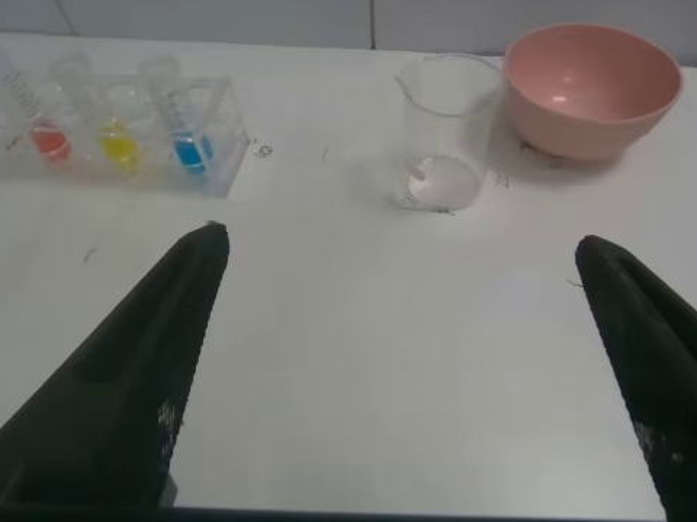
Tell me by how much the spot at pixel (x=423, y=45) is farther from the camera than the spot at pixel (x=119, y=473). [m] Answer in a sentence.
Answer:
With the spot at pixel (x=119, y=473) set to zero depth, the spot at pixel (x=423, y=45) sits at 0.481 metres.
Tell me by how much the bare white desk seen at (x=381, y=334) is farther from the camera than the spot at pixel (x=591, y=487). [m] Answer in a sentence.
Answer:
With the spot at pixel (x=591, y=487) set to zero depth, the bare white desk seen at (x=381, y=334) sits at 0.070 metres.
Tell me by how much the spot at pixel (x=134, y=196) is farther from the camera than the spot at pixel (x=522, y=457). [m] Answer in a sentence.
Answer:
With the spot at pixel (x=522, y=457) set to zero depth, the spot at pixel (x=134, y=196) sits at 0.156 metres.
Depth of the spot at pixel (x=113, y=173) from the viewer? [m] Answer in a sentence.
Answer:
The z-distance from the camera to the spot at pixel (x=113, y=173) is 0.469 metres.
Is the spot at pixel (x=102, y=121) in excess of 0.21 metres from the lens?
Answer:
Yes.
